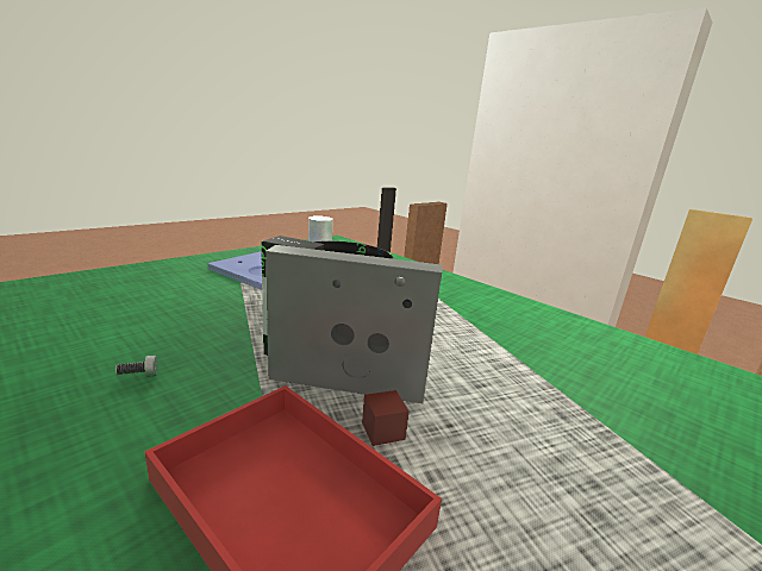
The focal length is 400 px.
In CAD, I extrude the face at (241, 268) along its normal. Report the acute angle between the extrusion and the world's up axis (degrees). 1
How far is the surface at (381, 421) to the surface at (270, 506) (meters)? 0.093
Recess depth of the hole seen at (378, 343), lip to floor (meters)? 0.013
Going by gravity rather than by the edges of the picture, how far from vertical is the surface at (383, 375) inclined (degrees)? 0
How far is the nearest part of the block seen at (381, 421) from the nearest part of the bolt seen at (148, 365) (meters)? 0.194
